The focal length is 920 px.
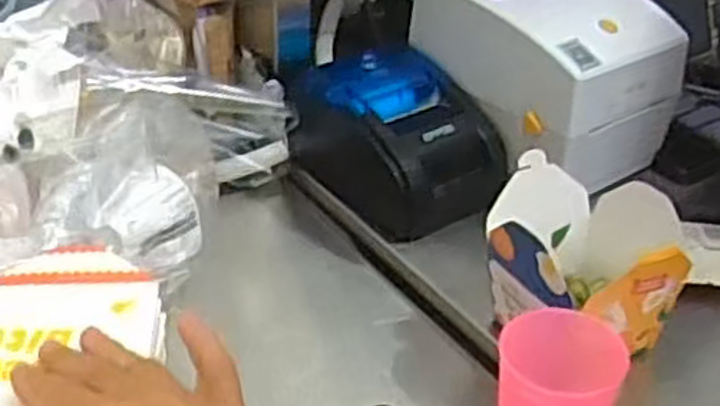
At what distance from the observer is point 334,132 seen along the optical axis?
82.8cm

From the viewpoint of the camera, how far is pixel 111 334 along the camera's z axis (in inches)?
20.15

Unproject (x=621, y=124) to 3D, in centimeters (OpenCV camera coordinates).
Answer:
(24.2, -7.3, 83.5)

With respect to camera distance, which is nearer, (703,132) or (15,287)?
(15,287)

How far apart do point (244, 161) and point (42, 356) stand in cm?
39.5

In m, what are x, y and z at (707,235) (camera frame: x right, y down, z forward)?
(0.305, 0.029, 0.786)

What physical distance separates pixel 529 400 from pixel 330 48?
1.998ft

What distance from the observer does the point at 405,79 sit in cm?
86.3

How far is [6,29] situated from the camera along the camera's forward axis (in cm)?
71.3

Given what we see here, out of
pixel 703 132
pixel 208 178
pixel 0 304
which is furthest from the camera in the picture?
pixel 703 132

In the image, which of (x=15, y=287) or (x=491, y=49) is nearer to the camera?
(x=15, y=287)

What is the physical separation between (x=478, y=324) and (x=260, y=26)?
1.224 ft

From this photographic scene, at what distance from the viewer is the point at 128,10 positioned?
903mm

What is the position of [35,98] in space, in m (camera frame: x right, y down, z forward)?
(-0.231, -0.075, 0.671)

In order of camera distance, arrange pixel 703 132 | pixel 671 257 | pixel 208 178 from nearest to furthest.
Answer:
pixel 671 257, pixel 208 178, pixel 703 132

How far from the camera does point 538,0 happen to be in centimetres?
82.5

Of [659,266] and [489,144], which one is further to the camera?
[489,144]

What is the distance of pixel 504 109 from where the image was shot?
2.688 feet

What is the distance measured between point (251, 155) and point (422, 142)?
6.97 inches

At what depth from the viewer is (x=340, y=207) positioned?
0.844m

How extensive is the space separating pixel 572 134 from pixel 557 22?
104 millimetres

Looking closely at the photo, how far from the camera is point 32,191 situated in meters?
0.639

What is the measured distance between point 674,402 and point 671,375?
0.091 ft
